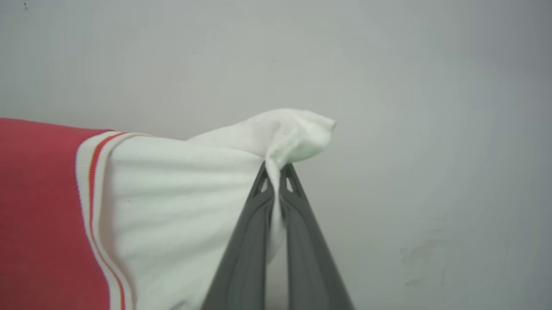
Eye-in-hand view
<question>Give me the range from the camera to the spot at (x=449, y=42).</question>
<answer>Around 11.6 in.</answer>
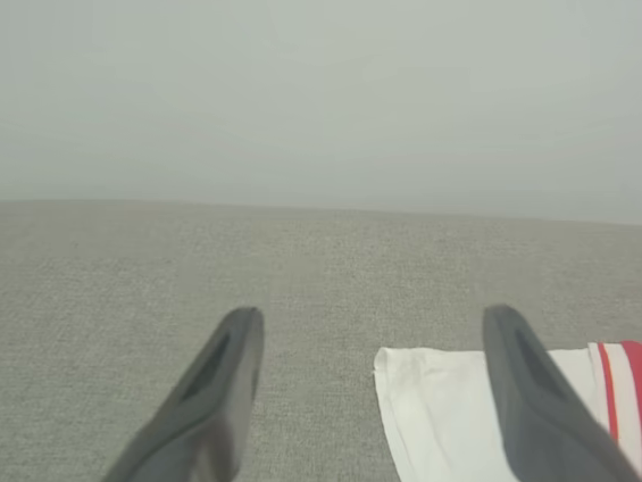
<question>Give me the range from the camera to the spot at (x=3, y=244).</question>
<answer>Around 16.1 in.</answer>
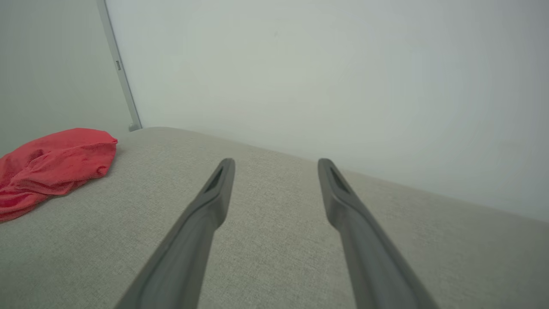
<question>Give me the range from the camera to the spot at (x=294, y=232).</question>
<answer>Around 11.0 in.</answer>
